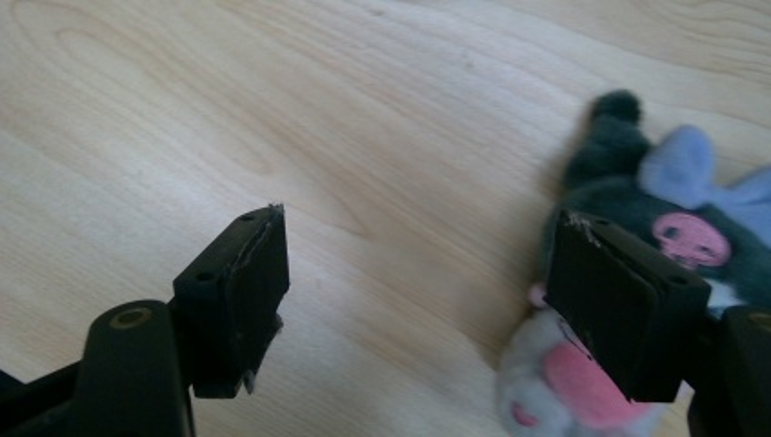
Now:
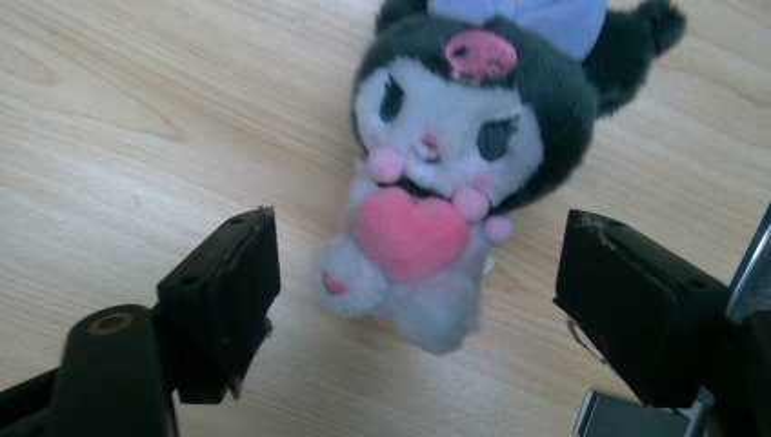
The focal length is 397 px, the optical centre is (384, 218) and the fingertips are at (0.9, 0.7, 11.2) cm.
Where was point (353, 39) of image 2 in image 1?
[534, 169]
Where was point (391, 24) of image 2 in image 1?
[589, 177]
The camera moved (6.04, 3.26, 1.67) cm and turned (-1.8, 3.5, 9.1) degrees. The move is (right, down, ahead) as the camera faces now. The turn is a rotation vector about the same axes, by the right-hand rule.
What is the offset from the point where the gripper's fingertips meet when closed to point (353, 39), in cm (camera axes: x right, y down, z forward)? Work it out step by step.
Match in image 1: (534, 169)
Lens distortion: small
With the camera's turn undone = (534, 169) rotated by (1.8, -3.5, -9.1) degrees = (497, 137)
Shift in x = 497 - 353 = 144 px
Pixels from centre = 497 - 384 = 113 px
Depth = (focal length × move right - pixels from centre × move ahead) / shift = (397 × 6.04 - 113 × 1.67) / 144 = (2397.88 - 188.71) / 144 = 2209.17 / 144 = 15.3 cm
Right of the camera = (x - centre x) × depth / focal length = (353 - 384) × 15.3 / 397 = -1.2 cm
Down from the camera = (y - centre y) × depth / focal length = (39 - 218) × 15.3 / 397 = -6.9 cm
From the fingertips = (right, down, depth) - fingertips = (-1.2, -6.9, 15.3) - (0.9, 0.7, 11.2) = (-2.1, -7.6, 4.1) cm
Would closing now pinch that exact spot? no
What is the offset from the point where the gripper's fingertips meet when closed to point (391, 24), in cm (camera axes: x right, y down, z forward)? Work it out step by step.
Match in image 1: (589, 177)
Lens distortion: small
With the camera's turn undone = (589, 177) rotated by (1.8, -3.5, -9.1) degrees = (550, 136)
Shift in x = 550 - 391 = 159 px
Pixels from centre = 550 - 384 = 166 px
Depth = (focal length × move right - pixels from centre × move ahead) / shift = (397 × 6.04 - 166 × 1.67) / 159 = (2397.88 - 277.22) / 159 = 2120.66 / 159 = 13.3 cm
Right of the camera = (x - centre x) × depth / focal length = (391 - 384) × 13.3 / 397 = 0.2 cm
Down from the camera = (y - centre y) × depth / focal length = (24 - 218) × 13.3 / 397 = -6.5 cm
From the fingertips = (right, down, depth) - fingertips = (0.2, -6.5, 13.3) - (0.9, 0.7, 11.2) = (-0.7, -7.2, 2.1) cm
Would closing now pinch that exact spot? no
